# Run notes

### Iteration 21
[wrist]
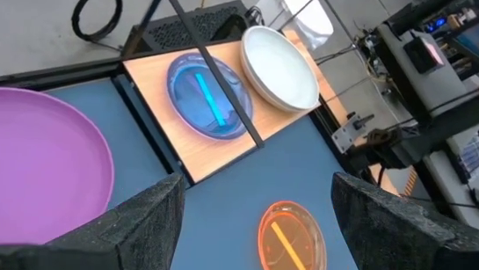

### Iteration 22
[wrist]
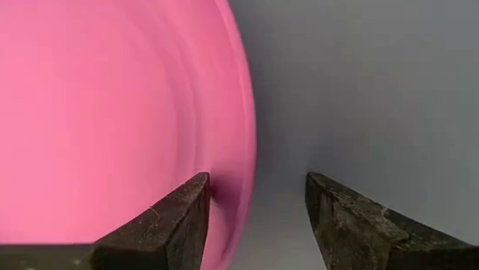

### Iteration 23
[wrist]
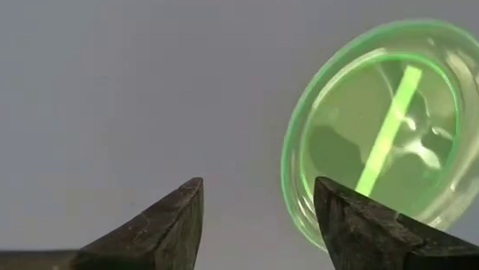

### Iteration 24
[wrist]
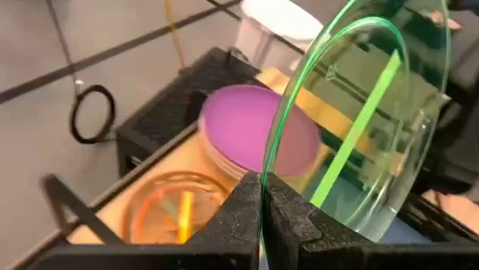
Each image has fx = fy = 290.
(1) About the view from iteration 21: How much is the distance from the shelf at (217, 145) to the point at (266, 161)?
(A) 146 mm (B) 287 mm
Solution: (A)
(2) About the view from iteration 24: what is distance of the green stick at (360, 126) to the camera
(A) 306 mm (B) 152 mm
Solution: (B)
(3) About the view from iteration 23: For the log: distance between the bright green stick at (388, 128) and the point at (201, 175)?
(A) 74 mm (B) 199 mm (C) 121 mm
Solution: (C)
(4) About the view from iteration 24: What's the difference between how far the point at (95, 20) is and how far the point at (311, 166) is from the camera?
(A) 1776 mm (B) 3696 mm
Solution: (A)
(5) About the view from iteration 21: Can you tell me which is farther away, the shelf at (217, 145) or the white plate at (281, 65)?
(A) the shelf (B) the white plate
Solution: (B)
